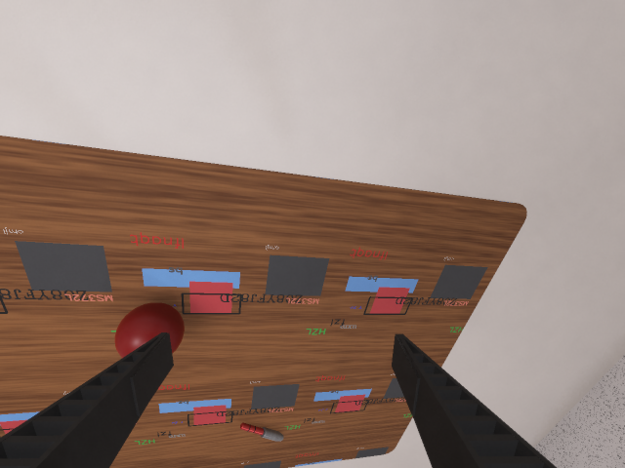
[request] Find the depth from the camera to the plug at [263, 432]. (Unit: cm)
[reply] 30.1
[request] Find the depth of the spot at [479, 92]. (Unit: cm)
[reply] 17.6
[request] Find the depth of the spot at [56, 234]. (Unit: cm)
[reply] 16.9
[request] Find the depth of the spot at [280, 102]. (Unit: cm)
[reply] 15.8
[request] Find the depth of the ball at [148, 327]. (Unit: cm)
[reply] 17.4
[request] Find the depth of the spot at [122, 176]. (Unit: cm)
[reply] 16.0
